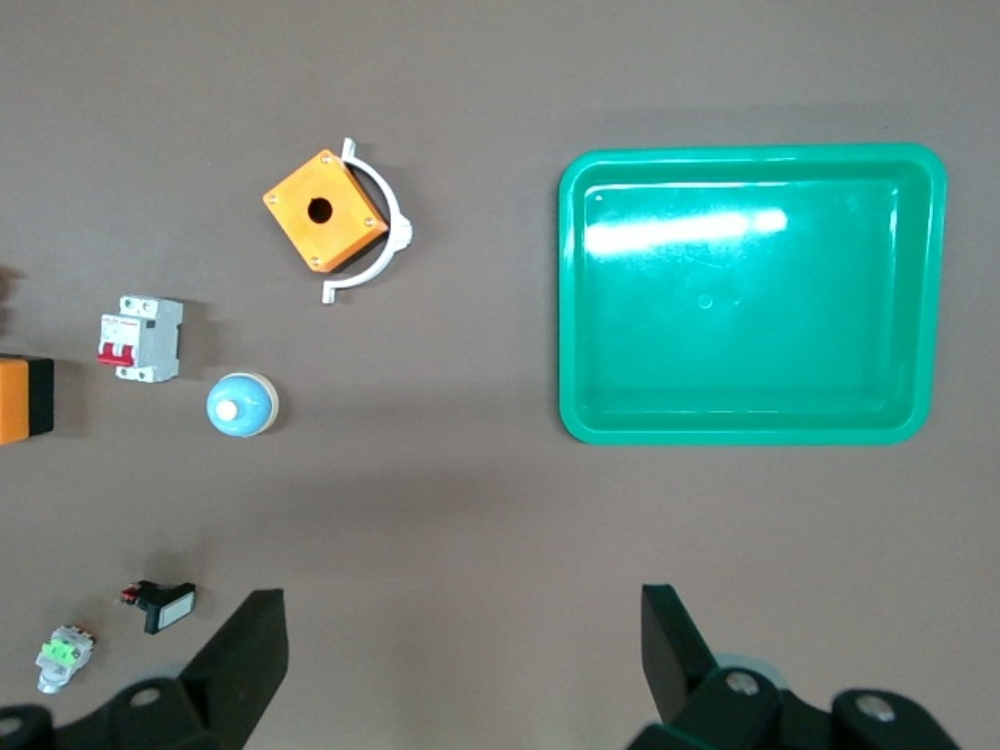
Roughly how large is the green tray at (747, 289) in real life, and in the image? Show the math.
Physical span ~ 33.2 cm
Edge pixels: (560, 294), (938, 294)
Span in the image = 938 - 560 = 378 px
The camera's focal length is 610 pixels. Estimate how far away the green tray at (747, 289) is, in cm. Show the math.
Distance from the camera = focal length * physical span / span in the image = 610 * 33.2 / 378 = 53.6 cm
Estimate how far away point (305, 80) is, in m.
0.560
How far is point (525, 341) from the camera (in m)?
0.580
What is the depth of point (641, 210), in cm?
55.6
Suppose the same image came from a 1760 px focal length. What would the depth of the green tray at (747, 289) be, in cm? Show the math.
Distance from the camera = focal length * physical span / span in the image = 1760 * 33.2 / 378 = 154.6 cm
